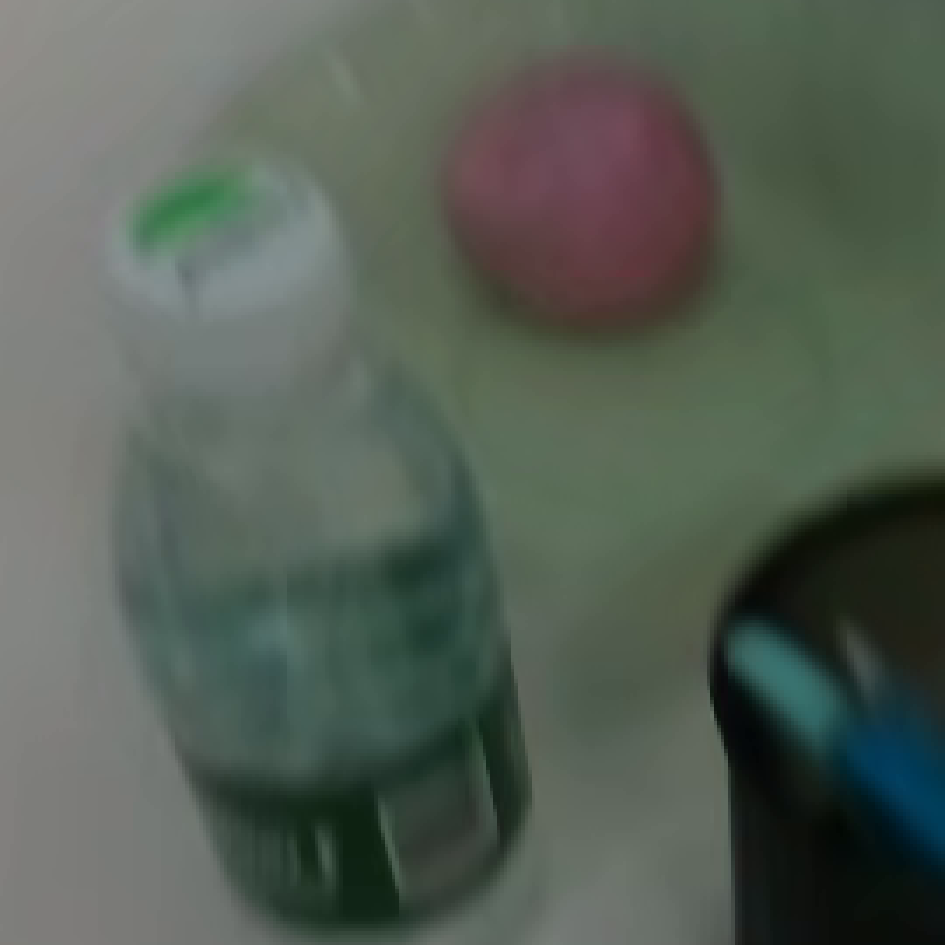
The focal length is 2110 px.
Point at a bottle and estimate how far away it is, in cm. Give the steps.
Position in the image: (309, 603)
Edge pixels: (128, 616), (489, 544)
Apparent span = sqrt((489 - 128)**2 + (616 - 544)**2) = 368 px
Actual span ~ 5.6 cm
Distance from the camera = focal length * actual span / apparent span = 2110 * 5.6 / 368 = 32.1 cm
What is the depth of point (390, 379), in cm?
32.2
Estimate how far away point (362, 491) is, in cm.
31.7
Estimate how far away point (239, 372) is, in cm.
28.9
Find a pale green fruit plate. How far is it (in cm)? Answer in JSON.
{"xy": [918, 264], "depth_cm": 51.7}
